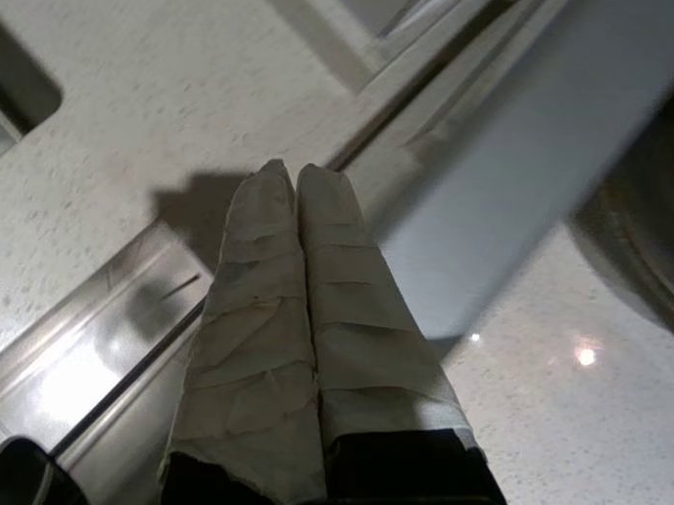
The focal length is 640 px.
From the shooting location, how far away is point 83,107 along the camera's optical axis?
41.6 centimetres

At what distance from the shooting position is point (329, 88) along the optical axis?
1.531 feet

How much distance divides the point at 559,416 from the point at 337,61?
0.301m

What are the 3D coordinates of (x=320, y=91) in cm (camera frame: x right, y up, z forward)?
(-1.3, 11.8, 46.5)

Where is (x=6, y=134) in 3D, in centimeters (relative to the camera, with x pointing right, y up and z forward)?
(-23.0, 8.2, 40.9)

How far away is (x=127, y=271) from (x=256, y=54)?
0.604 feet

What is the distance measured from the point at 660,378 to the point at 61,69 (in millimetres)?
493

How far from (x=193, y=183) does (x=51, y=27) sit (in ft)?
0.500

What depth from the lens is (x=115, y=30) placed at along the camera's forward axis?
16.93 inches

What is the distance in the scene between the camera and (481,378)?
471 mm

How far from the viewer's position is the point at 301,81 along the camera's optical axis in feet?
1.514

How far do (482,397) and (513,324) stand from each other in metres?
0.058

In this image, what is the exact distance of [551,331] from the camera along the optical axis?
19.48 inches

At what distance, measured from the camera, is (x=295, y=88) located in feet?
1.509

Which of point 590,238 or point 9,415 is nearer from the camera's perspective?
point 9,415

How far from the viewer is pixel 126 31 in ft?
1.418

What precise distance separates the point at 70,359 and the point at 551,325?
0.343 meters

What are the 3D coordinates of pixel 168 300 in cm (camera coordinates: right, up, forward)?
(-11.5, -3.3, 41.9)

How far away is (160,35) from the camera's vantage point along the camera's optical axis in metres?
0.438
